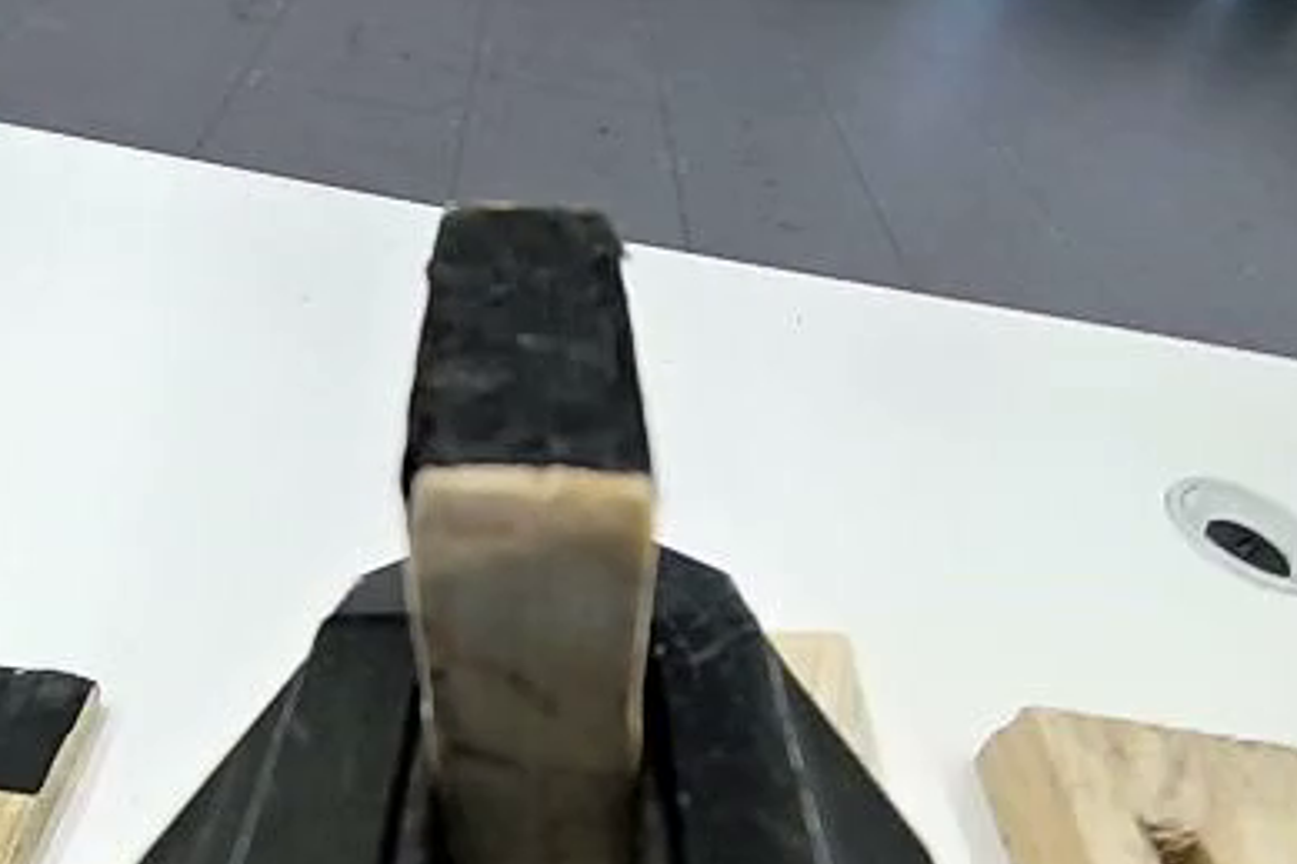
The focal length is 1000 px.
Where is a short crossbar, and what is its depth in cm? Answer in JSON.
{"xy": [535, 768], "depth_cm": 6.3}
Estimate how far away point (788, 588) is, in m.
0.300
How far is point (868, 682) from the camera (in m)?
0.279
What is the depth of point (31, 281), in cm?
33.3
